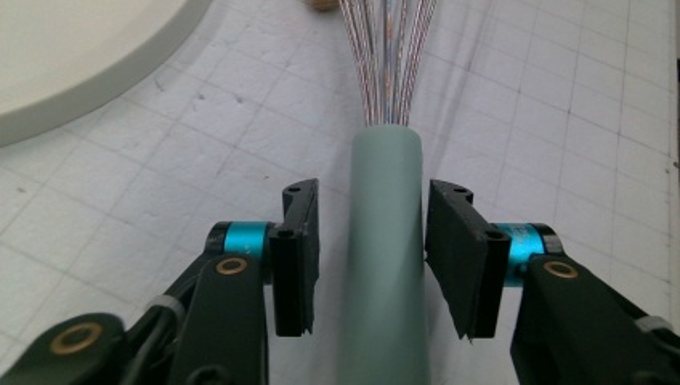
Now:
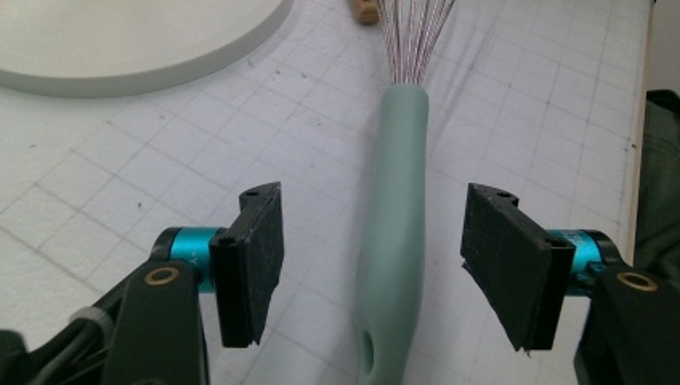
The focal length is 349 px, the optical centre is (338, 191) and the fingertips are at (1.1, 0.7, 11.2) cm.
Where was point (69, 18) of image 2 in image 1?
out of view
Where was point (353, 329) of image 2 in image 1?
out of view
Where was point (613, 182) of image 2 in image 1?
[656, 220]
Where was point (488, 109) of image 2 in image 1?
[495, 129]
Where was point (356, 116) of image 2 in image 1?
[318, 158]
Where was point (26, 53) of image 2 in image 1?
out of view
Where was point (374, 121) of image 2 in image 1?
[344, 165]
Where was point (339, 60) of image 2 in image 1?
[288, 70]
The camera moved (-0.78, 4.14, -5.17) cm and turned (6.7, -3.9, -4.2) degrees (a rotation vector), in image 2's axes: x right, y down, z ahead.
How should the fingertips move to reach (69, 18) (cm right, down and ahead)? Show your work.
In image 1: out of view, so can't triangulate
Depth ≈ 17.9 cm
Right of the camera ≈ -14.0 cm
Down from the camera ≈ -9.0 cm
From the fingertips = (right, down, depth) − fingertips = (-14.0, -9.0, 17.9) − (1.1, 0.7, 11.2) = (-15.1, -9.7, 6.7) cm
Between the fingers? no
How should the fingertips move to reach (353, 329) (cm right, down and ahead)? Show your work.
In image 1: out of view, so can't triangulate
Depth ≈ 12.9 cm
Right of the camera = (x − centre x) × depth ÷ focal length = (353 − 338) × 12.9 ÷ 349 = 0.6 cm
Down from the camera = (y − centre y) × depth ÷ focal length = (329 − 191) × 12.9 ÷ 349 = 5.1 cm
From the fingertips = (right, down, depth) − fingertips = (0.6, 5.1, 12.9) − (1.1, 0.7, 11.2) = (-0.5, 4.4, 1.7) cm
Between the fingers? no
